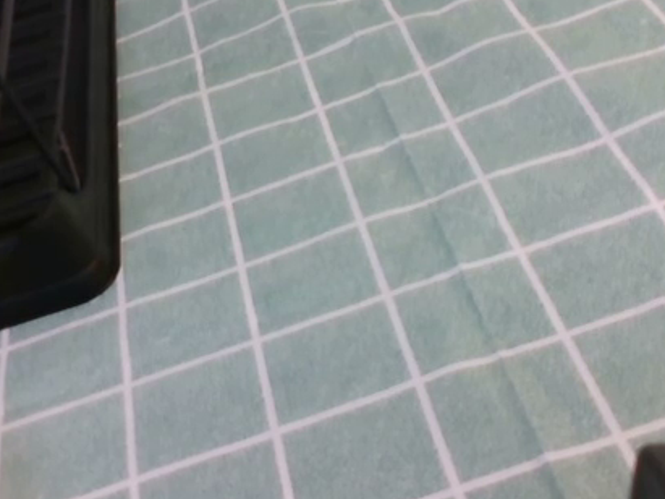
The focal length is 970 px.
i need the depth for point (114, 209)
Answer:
I'd estimate 42.1 cm.
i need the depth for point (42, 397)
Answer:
I'd estimate 36.4 cm.
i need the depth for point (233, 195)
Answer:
I'd estimate 41.6 cm.
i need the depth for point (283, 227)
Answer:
I'd estimate 39.7 cm.
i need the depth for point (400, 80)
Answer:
I'd estimate 44.3 cm.
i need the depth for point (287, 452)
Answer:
I'd estimate 32.6 cm.
